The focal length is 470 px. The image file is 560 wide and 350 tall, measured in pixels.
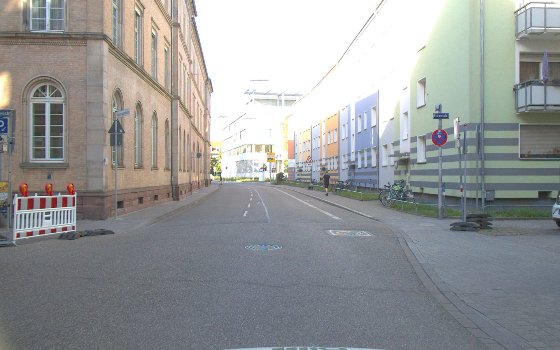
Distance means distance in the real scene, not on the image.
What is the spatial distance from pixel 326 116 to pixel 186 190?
24485 millimetres

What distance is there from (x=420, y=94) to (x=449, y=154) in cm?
500

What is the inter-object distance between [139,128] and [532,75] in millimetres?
16403

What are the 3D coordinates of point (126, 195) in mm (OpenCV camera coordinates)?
(-6211, 871, 18498)

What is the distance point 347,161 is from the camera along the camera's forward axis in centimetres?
4386

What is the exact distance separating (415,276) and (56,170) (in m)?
13.1

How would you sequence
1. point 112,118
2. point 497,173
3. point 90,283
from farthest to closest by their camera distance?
point 497,173
point 112,118
point 90,283

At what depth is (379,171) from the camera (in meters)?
31.9

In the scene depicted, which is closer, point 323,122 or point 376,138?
point 376,138

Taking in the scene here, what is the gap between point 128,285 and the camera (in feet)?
21.5

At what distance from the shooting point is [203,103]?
58642mm

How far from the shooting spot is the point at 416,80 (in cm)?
2486

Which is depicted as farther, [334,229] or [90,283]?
[334,229]

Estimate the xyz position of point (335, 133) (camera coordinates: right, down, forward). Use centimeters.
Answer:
(535, -390, 4984)

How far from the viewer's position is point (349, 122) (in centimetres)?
4252

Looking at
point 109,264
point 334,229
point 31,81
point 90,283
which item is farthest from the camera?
point 31,81

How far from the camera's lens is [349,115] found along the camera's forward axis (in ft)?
140

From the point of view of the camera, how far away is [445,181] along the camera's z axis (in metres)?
20.9

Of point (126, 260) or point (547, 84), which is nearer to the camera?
point (126, 260)

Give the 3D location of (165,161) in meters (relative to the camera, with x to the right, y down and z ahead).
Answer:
(-6.72, -0.57, 26.49)

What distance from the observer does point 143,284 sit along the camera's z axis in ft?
21.3

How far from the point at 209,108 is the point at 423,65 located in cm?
4954

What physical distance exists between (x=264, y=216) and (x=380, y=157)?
53.8 feet
